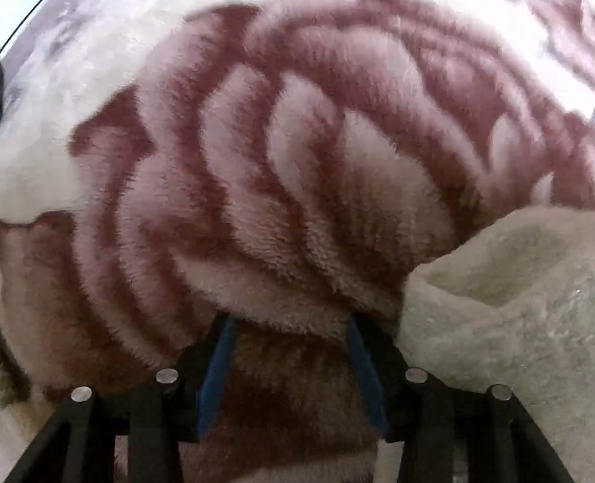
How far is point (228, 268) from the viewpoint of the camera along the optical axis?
11.9 centimetres

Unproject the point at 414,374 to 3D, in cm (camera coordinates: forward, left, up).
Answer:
(7.6, -3.4, -3.9)

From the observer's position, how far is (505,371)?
76 mm

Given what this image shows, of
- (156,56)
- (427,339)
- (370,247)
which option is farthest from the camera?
(156,56)

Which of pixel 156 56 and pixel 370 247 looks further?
pixel 156 56

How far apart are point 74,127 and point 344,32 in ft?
0.579

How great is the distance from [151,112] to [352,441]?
18.8 cm

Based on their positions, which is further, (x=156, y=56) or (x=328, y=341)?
(x=156, y=56)

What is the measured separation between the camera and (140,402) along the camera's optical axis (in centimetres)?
6.2

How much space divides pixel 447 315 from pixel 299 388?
0.064m

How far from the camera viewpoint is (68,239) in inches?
5.07

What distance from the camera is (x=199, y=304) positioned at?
0.117 metres

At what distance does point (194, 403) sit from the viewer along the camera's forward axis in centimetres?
6.8

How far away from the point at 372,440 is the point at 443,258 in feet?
0.270

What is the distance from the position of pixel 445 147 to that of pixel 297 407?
13.2 centimetres

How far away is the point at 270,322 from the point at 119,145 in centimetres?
12.1

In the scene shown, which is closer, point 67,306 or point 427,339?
point 427,339

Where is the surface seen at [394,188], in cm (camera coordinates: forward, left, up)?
(12.1, -4.2, 2.3)

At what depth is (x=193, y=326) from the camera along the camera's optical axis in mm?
116

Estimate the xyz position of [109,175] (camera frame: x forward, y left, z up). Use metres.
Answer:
(0.132, 0.099, 0.035)

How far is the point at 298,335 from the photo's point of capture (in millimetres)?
114

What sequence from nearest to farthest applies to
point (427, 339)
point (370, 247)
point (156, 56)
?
point (427, 339) < point (370, 247) < point (156, 56)

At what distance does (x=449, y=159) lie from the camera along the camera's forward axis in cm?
12.1
